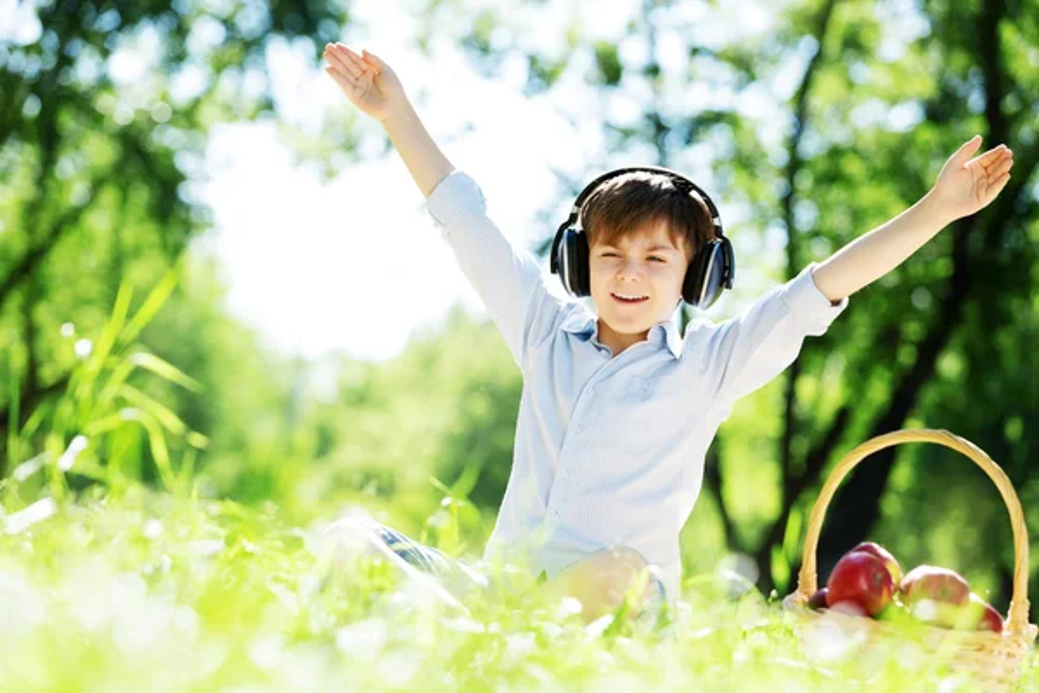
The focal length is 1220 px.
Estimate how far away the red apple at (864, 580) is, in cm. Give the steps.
Edges: (826, 584), (893, 584)
Physical size ≈ 18.0 cm
Size in pixels = 893 - 826 = 67 px
Depth = focal length · physical size / size in pixels = 1220 · 18.0 / 67 = 327.8 cm
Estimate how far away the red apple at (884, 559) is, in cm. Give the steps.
Edges: (854, 546), (900, 584)
Physical size ≈ 16.7 cm
Size in pixels = √((900 - 854)² + (584 - 546)²) = 60 px
Depth = focal length · physical size / size in pixels = 1220 · 16.7 / 60 = 339.6 cm
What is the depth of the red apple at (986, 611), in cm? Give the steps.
Edges: (975, 594), (984, 631)
Physical size ≈ 10.0 cm
Size in pixels = √((984 - 975)² + (631 - 594)²) = 38 px
Depth = focal length · physical size / size in pixels = 1220 · 10.0 / 38 = 321.1 cm
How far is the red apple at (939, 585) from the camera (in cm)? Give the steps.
Edges: (899, 588), (970, 590)
Physical size ≈ 19.2 cm
Size in pixels = √((970 - 899)² + (590 - 588)²) = 71 px
Depth = focal length · physical size / size in pixels = 1220 · 19.2 / 71 = 329.9 cm
